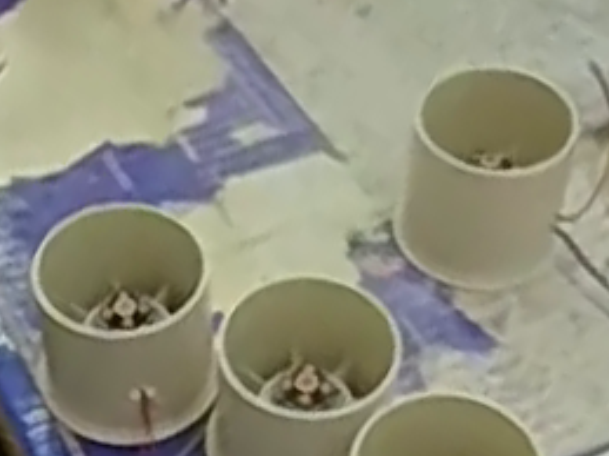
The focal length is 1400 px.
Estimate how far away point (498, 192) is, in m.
0.432
